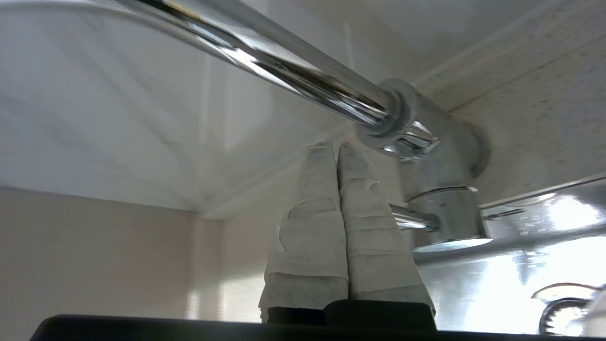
<question>How far does the faucet located at (426, 156) lie from the point of view of this shot in mm?</question>
<answer>It's about 207 millimeters away.</answer>
<question>Which is closer to the camera if you compare pixel (246, 225) and pixel (544, 33)?</question>
<answer>Pixel (544, 33), it seems.</answer>
<question>How far does the camera sit from pixel (446, 174) in mm?</question>
<answer>I'd say 199 millimeters.</answer>
<question>In the actual world, the faucet located at (426, 156) is how far from pixel (544, 33) in mm?</question>
<answer>That's roughly 139 millimeters.</answer>
<question>I'm trying to figure out if pixel (146, 80) or pixel (140, 221) is closer to the camera. Which?</question>
<answer>Pixel (146, 80), it seems.</answer>
<question>How far does the camera sit from pixel (473, 190) in mm?</question>
<answer>Close to 199 millimeters.</answer>
